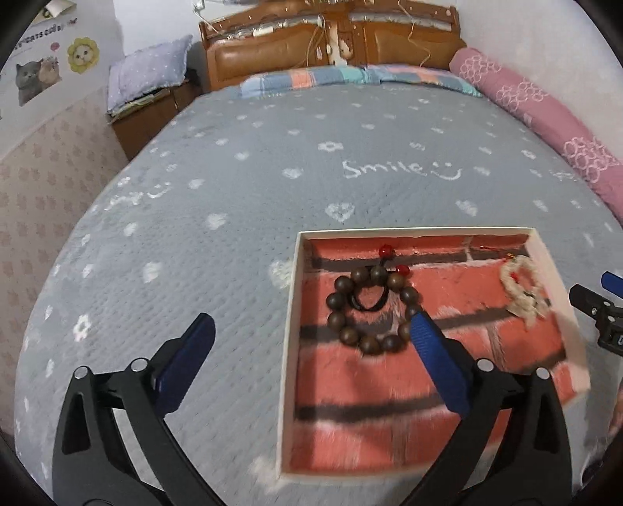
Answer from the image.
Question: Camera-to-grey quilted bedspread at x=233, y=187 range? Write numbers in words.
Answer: sixteen inches

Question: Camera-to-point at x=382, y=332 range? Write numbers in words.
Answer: eight inches

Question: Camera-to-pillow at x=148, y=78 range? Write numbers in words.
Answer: thirty-seven inches

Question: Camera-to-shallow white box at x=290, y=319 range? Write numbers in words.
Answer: eight inches

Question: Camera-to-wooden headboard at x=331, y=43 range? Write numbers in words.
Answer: forty-two inches

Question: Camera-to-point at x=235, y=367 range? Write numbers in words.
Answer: eight inches

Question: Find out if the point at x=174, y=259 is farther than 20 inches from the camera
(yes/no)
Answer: no

